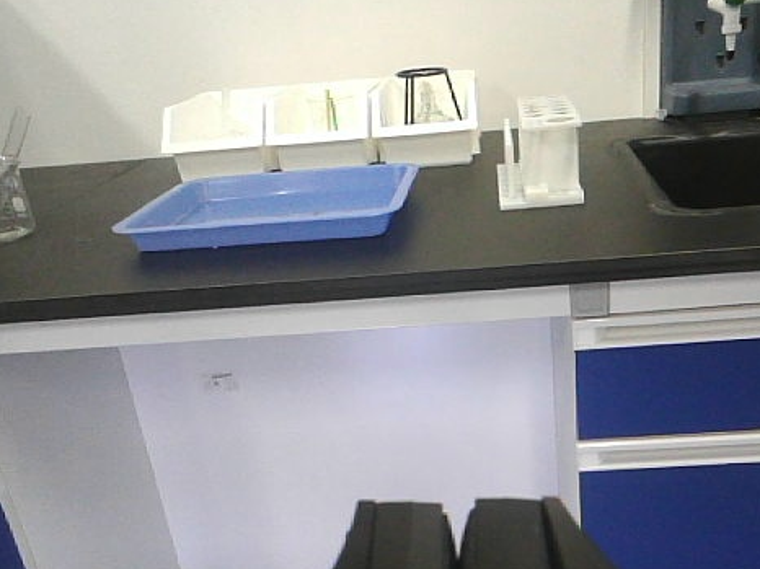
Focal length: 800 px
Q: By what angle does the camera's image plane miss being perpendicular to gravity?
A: 69 deg
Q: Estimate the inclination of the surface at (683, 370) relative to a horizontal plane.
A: 88 deg
